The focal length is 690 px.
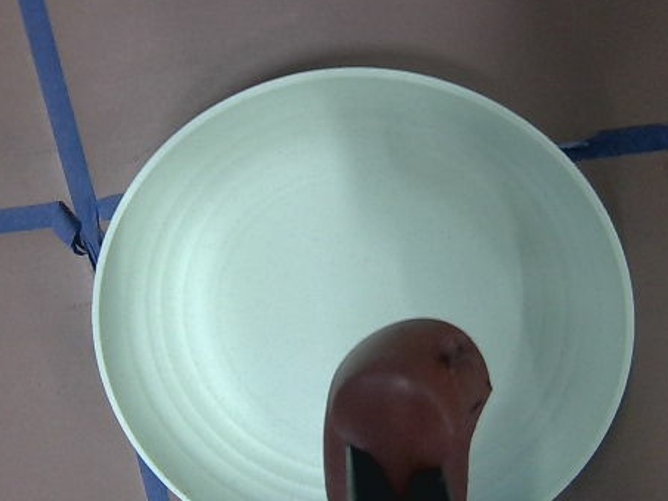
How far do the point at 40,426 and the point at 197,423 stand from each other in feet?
0.250

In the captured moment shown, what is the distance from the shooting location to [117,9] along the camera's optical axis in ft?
0.819

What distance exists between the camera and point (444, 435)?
141 mm

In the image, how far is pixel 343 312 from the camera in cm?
27.4

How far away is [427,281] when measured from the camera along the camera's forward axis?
26.7cm

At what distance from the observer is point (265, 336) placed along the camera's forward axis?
10.98 inches

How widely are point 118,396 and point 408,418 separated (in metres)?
0.162

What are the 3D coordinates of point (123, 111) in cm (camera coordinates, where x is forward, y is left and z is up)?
(26.1, 8.0, 5.3)

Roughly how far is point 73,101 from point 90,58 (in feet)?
0.059

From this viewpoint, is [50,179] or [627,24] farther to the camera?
[50,179]

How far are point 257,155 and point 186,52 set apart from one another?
0.151ft

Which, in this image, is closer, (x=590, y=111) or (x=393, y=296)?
(x=590, y=111)

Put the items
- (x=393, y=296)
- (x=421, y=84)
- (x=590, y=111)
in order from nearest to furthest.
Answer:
(x=421, y=84) < (x=590, y=111) < (x=393, y=296)

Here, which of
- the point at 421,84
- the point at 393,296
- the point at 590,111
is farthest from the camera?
the point at 393,296

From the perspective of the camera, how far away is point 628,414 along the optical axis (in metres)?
0.283

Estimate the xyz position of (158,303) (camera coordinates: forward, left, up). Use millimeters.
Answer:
(273, 69, -21)

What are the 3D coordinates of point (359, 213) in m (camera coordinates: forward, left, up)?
(0.261, -0.010, 0.014)

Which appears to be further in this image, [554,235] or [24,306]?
[24,306]

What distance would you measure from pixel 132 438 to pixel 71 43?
0.152 meters

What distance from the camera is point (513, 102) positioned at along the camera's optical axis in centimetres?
25.0

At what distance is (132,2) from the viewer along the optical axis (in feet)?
0.815

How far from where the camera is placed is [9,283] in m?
0.285

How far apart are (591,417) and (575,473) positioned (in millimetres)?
22
